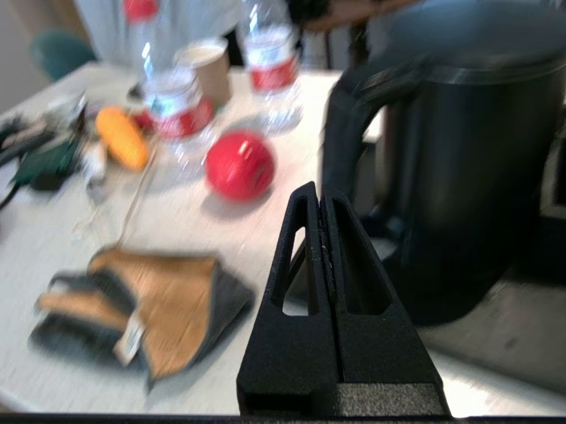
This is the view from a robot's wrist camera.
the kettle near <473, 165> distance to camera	262mm.
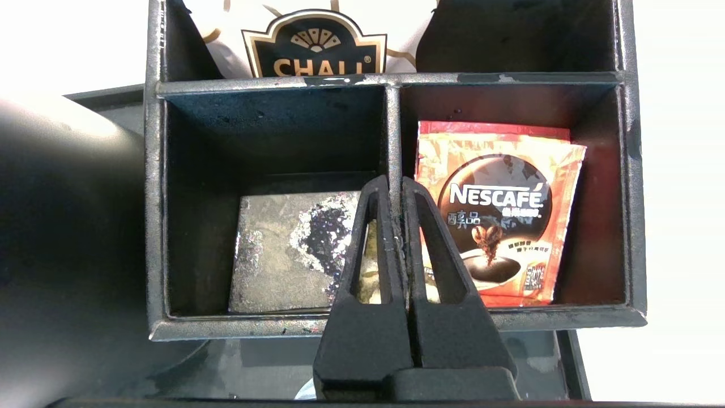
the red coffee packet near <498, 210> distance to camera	166mm.
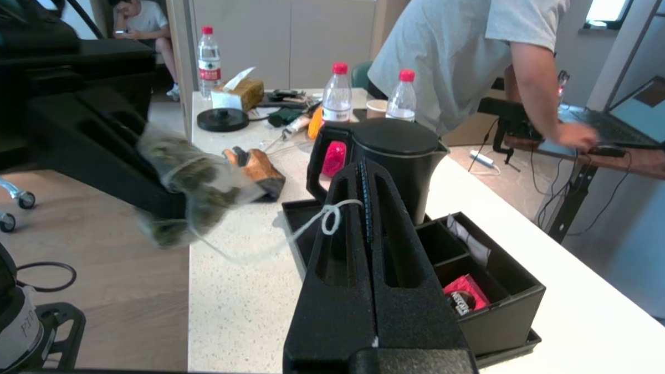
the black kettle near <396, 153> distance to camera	461mm.
